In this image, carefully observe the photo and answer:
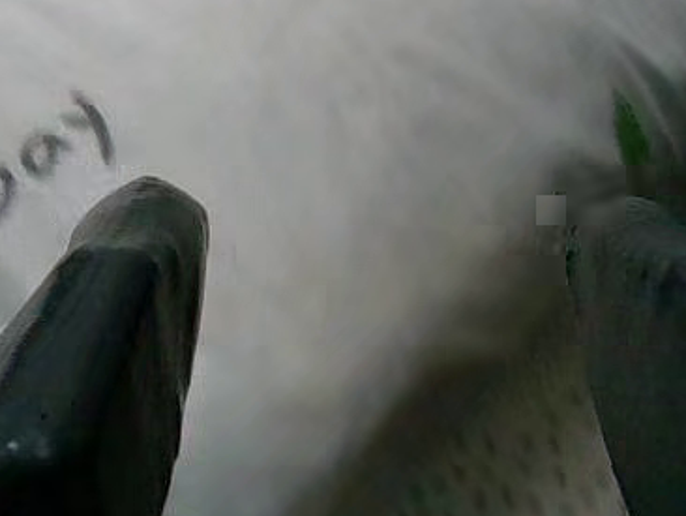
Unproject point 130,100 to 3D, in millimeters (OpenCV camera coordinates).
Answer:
(-78, -58, 276)

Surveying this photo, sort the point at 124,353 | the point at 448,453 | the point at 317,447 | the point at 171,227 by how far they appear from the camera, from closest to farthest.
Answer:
the point at 124,353
the point at 171,227
the point at 317,447
the point at 448,453

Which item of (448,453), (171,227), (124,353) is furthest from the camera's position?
(448,453)

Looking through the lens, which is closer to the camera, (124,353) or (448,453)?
(124,353)

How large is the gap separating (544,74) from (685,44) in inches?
5.74

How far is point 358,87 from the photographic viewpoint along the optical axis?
11.68 inches

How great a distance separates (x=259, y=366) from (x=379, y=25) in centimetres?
15.9

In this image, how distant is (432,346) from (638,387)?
18.4 centimetres

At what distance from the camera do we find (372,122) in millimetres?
290

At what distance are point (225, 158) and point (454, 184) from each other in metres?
0.088

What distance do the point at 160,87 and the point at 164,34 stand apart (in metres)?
0.027

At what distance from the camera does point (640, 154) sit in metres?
0.391

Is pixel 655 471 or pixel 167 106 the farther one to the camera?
pixel 167 106

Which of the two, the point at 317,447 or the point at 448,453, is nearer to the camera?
the point at 317,447

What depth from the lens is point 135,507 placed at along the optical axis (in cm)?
7.4

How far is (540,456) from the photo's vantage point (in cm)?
40.0

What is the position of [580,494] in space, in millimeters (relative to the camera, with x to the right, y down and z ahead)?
(118, 116, 395)

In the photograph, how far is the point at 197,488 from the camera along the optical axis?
0.225 meters

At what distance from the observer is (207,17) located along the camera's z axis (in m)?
0.300

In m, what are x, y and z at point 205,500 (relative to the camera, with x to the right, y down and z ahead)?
(-0.039, 0.069, 0.226)

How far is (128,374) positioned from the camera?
0.220ft

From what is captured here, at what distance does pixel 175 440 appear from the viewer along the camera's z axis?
0.299 ft

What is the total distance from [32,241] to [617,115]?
10.74 inches
